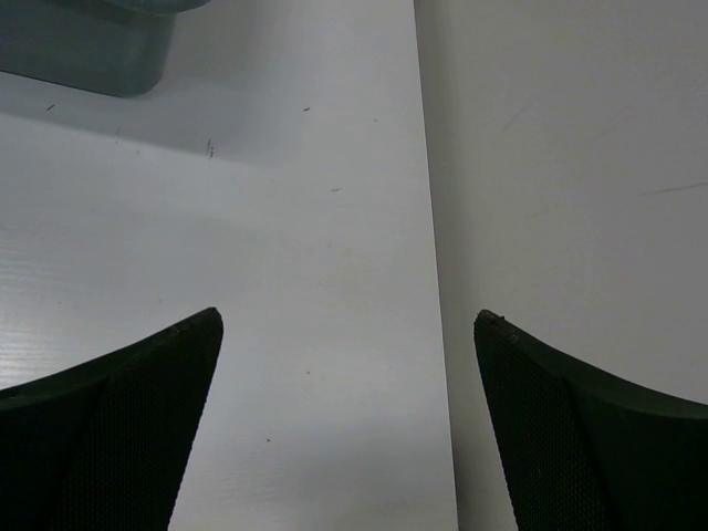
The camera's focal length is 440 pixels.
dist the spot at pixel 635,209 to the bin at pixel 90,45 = 0.391 metres.
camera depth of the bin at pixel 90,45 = 0.287 metres.
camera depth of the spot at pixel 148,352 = 0.102 metres.
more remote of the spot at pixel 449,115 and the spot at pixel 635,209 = The spot at pixel 449,115.
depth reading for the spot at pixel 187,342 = 0.121 metres.
